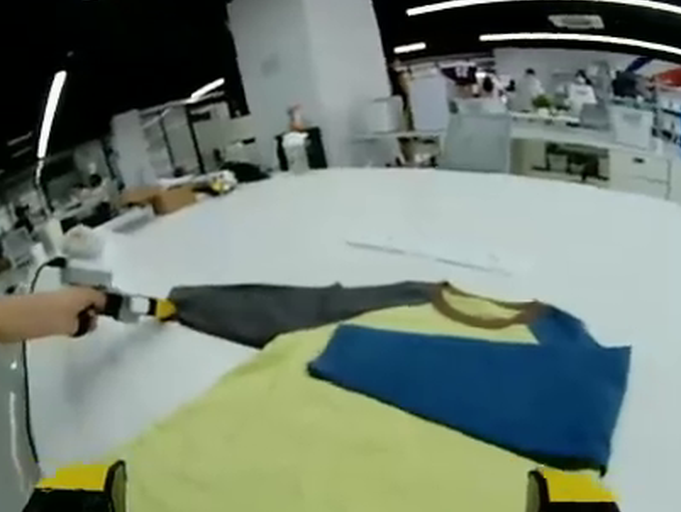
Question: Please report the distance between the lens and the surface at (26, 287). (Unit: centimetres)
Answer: 90.8 cm

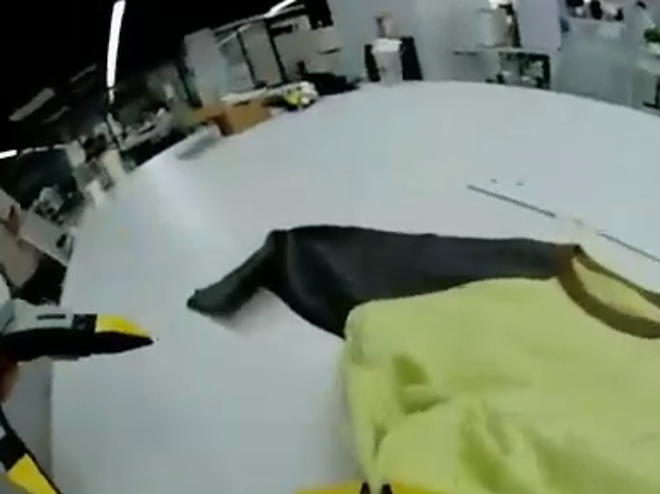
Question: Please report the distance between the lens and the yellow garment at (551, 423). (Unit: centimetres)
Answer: 15.1 cm

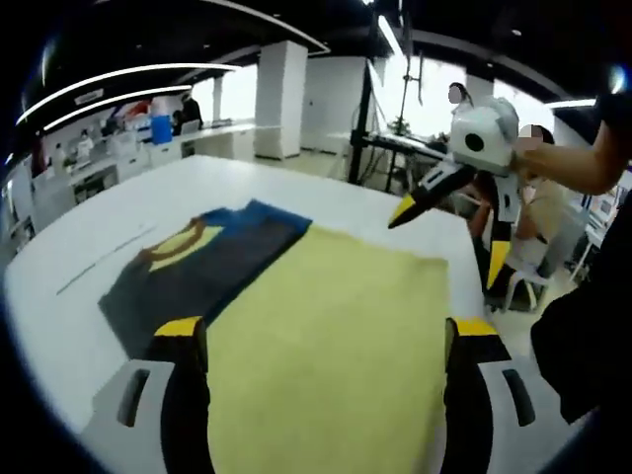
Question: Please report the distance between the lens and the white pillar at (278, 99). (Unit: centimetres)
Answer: 356.6 cm

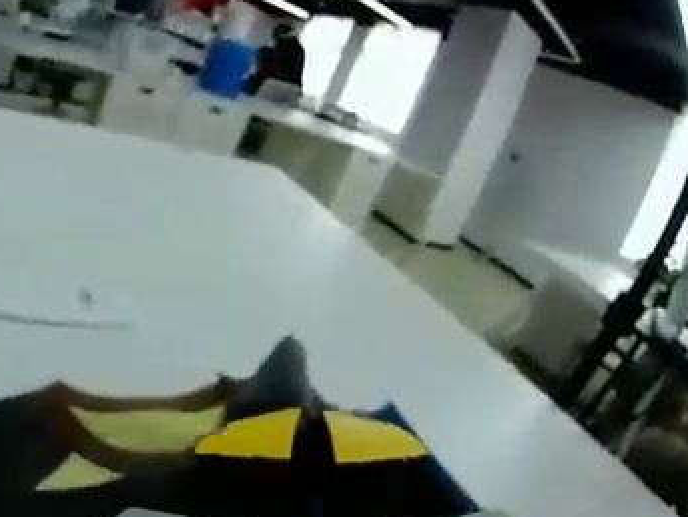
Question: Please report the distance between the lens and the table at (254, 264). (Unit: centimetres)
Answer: 48.6 cm

